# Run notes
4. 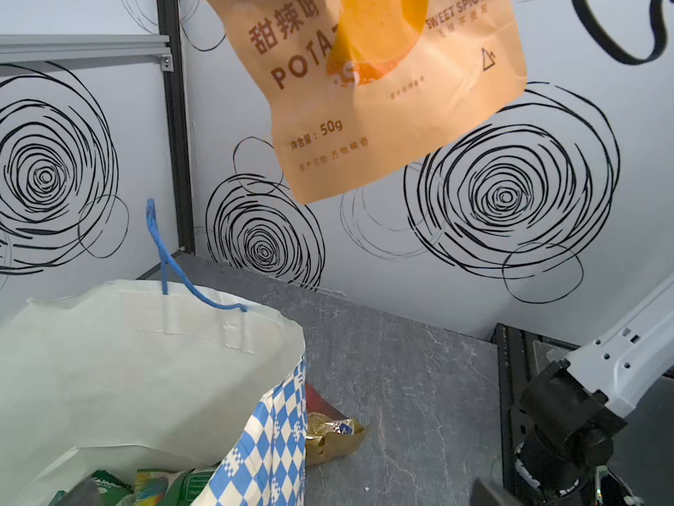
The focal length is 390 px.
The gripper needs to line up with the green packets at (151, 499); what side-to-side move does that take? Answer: Left: 0.133 meters.
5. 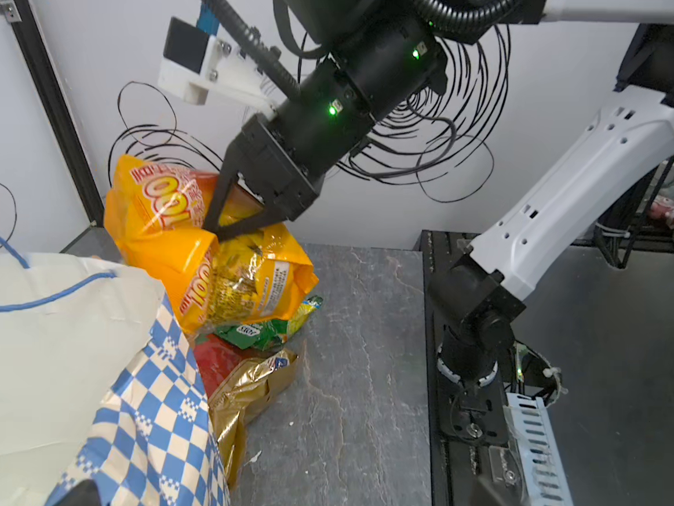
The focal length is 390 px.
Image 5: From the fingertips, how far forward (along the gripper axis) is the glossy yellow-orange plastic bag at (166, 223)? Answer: 0.222 meters.
